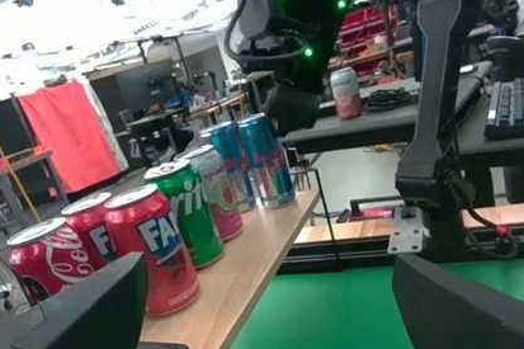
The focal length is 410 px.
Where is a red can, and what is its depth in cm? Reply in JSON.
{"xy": [142, 221], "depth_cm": 37.8}
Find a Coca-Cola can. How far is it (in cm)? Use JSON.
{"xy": [51, 263], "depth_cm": 35.6}
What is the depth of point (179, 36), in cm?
497.0
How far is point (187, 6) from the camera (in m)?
5.017
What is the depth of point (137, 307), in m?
0.098
